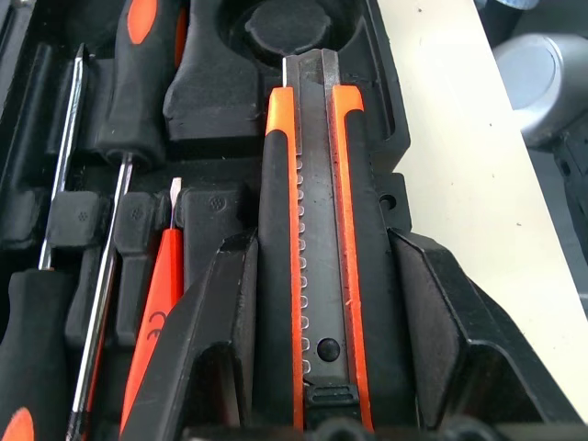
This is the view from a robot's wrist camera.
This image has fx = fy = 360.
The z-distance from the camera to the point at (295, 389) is 70 mm.
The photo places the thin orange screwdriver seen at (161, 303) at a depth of 99 mm.
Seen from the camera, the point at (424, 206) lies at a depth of 137 mm.
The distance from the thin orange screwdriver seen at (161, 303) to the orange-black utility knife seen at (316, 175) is 55 mm.
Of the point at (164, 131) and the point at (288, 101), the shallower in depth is the point at (288, 101).
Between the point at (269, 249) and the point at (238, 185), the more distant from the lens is the point at (238, 185).
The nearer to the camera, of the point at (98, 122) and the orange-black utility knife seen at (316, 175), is the orange-black utility knife seen at (316, 175).
